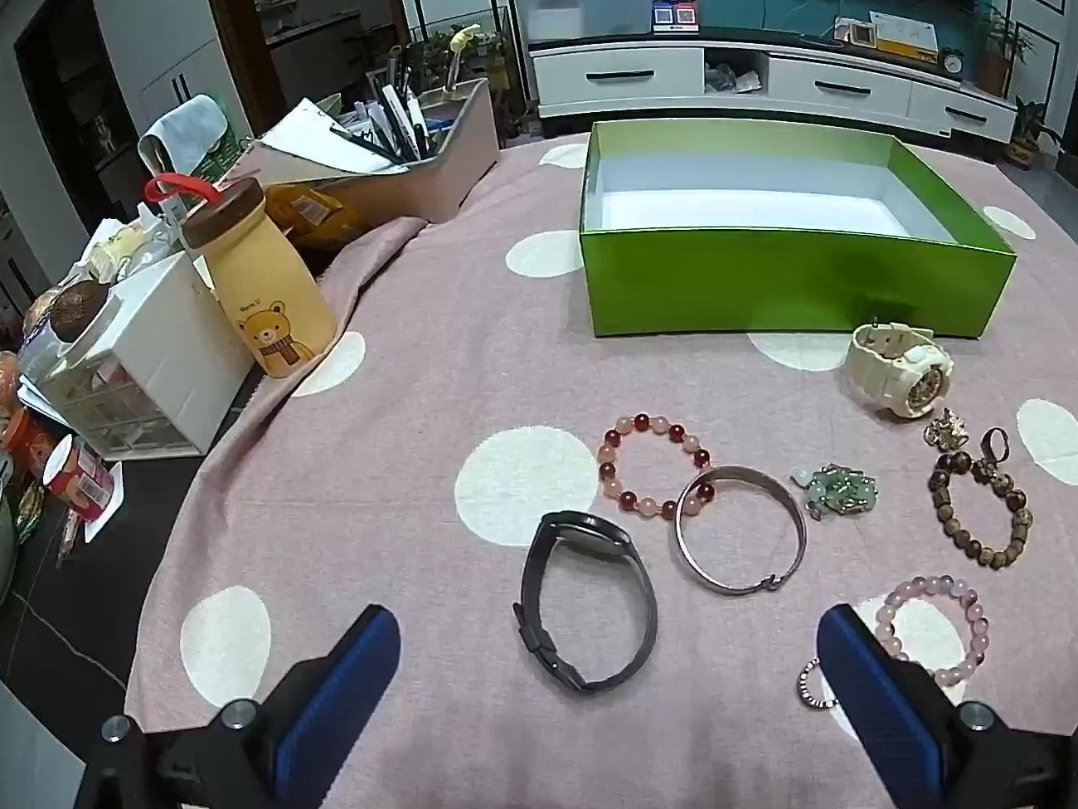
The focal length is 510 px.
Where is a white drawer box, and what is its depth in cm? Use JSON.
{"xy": [604, 72], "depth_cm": 140.0}
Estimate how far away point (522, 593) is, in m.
0.203
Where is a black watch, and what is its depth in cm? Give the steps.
Location: (585, 533)
Opposite edges: (567, 687), (611, 522)
Apparent span = √((611 − 567)² + (687 − 522)²) = 171 px
Actual span ≈ 6.8 cm
Depth = focal length × actual span ÷ apparent span = 510 × 6.8 ÷ 171 = 20.3 cm
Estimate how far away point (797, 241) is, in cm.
23.8
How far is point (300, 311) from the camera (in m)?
0.299
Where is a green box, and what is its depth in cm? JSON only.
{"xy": [917, 252], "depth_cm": 23.3}
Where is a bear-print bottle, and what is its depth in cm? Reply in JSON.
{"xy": [267, 294], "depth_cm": 27.0}
